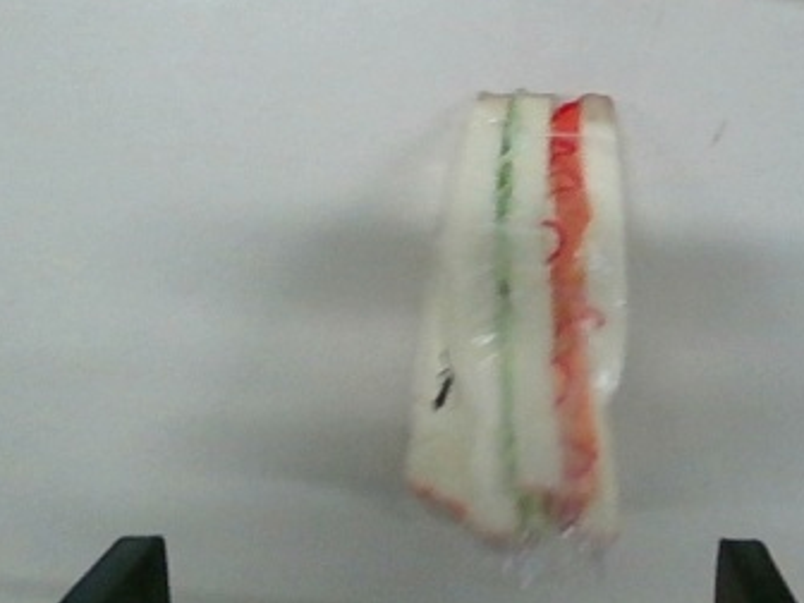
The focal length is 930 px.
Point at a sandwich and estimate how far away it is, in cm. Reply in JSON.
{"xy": [527, 350], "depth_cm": 28.4}
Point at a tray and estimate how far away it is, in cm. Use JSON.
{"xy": [104, 147], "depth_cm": 30.0}
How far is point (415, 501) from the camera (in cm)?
33.6
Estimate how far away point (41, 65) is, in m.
0.293
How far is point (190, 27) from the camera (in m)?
0.297
